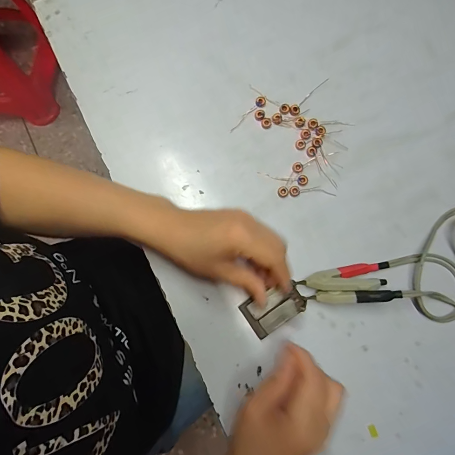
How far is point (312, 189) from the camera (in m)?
0.366
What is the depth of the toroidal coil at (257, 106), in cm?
38.3
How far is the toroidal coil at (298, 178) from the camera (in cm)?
37.0
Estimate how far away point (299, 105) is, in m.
0.385
